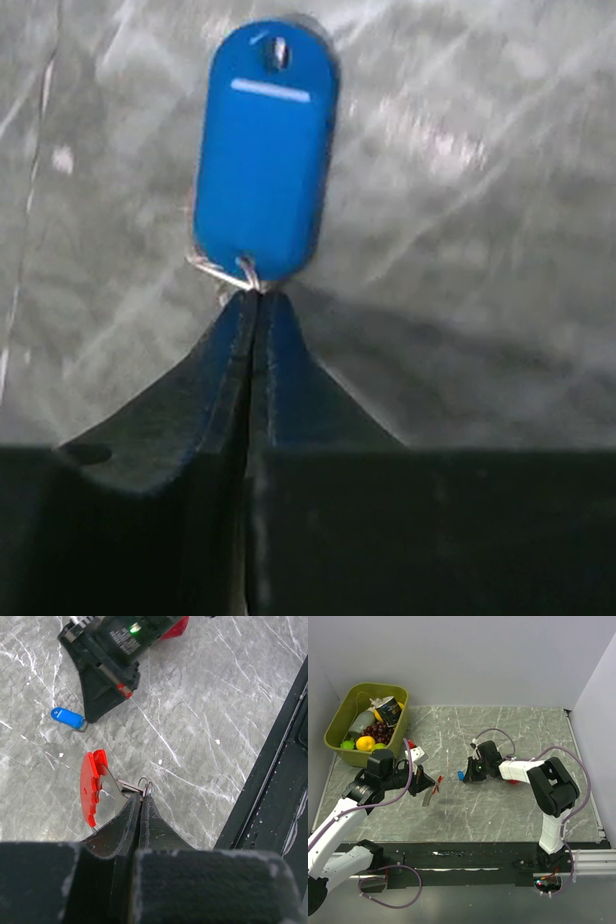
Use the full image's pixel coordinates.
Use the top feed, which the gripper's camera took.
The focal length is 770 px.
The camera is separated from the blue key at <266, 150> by 13.7 cm.
